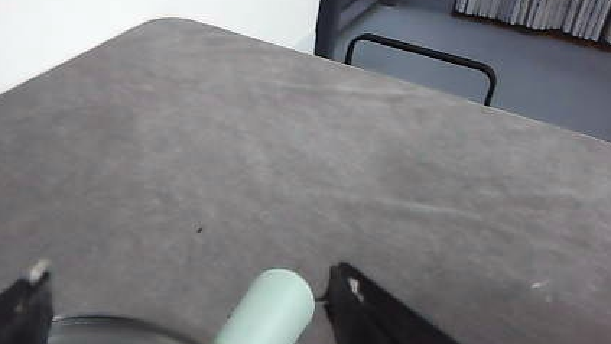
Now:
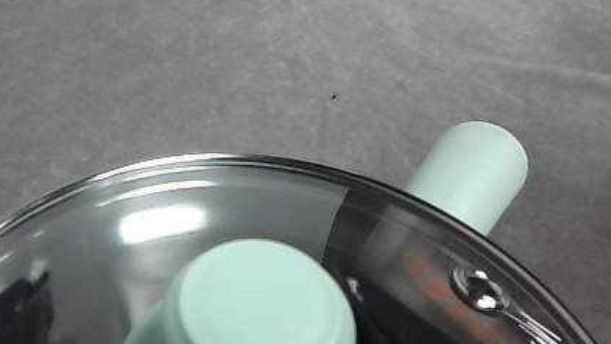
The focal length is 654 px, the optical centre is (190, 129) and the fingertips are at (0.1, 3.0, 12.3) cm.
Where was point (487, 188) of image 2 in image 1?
[280, 326]
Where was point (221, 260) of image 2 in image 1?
out of view
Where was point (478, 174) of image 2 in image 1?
[274, 315]
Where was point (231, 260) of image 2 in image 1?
out of view
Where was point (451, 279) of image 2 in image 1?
out of view
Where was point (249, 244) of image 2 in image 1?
out of view
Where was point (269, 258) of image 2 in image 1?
out of view
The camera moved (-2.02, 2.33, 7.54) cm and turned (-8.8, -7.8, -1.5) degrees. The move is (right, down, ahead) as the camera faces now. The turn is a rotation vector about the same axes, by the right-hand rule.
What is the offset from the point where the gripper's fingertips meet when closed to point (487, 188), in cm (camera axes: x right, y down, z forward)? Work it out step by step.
Same point in image 1: (280, 326)
Lens distortion: small
Corrected for the turn = (280, 326) rotated by (8.8, 7.8, 1.5) degrees = (365, 228)
Parallax in x = 365 − 487 = -122 px
Pixels from centre = 365 − 190 = 175 px
Depth = (focal length × move right − pixels from centre × move ahead) ÷ parallax = (654 × (-2.02) − 175 × 7.54) ÷ (-122) = (-1321.08 − 1319.5) ÷ (-122) = -2640.58 ÷ (-122) = 21.6 cm
Right of the camera = (x − centre x) × depth ÷ focal length = (487 − 190) × 21.6 ÷ 654 = 9.8 cm
Down from the camera = (y − centre y) × depth ÷ focal length = (188 − 129) × 21.6 ÷ 654 = 1.9 cm
Offset = (right, down, depth) − fingertips = (9.8, 1.9, 21.6) − (0.1, 3.0, 12.3) = (9.7, -1.1, 9.3) cm
Between the fingers? no
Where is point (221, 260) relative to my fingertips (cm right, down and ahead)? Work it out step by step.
Same point in image 1: out of view, so can't triangulate
Depth ≈ 10.8 cm
Right of the camera = (x − centre x) × depth ÷ focal length = (221 − 190) × 10.8 ÷ 654 = 0.5 cm
Down from the camera = (y − centre y) × depth ÷ focal length = (260 − 129) × 10.8 ÷ 654 = 2.2 cm
Offset = (right, down, depth) − fingertips = (0.5, 2.2, 10.8) − (0.1, 3.0, 12.3) = (0.4, -0.8, -1.5) cm
Between the fingers? maybe
